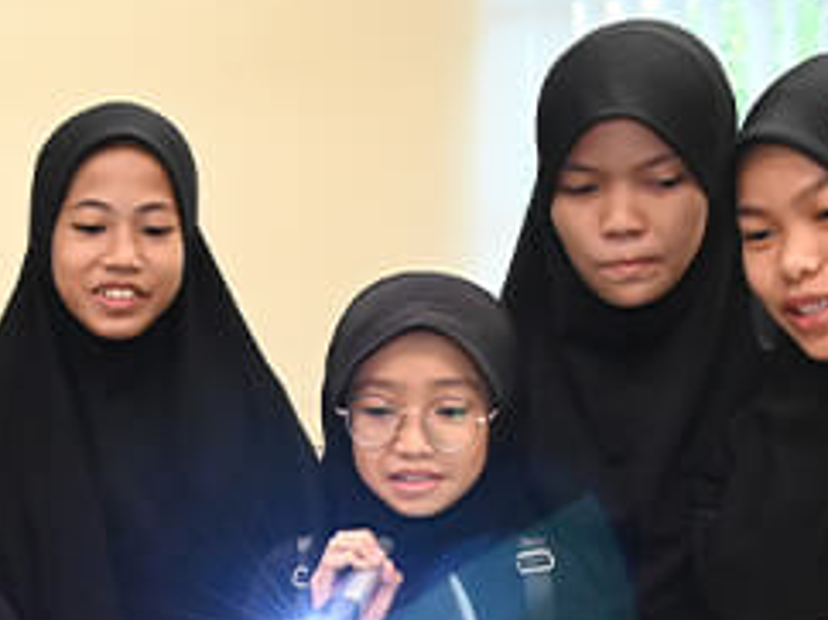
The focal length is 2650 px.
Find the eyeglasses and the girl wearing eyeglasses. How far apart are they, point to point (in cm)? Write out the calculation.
Eyeglasses: pixel (432, 423), depth ≈ 231.3 cm
Girl wearing eyeglasses: pixel (422, 594), depth ≈ 233.6 cm
Difference across the image ≈ 14.9 cm
Depth difference = 233.6 - 231.3 = 2.3 cm
Straight-line distance = sqrt(difference across the image^2 + depth difference^2) = sqrt(14.9^2 + 2.3^2) = 15.1 cm
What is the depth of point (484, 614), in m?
2.321
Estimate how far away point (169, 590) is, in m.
2.494
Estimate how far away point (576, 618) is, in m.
2.307
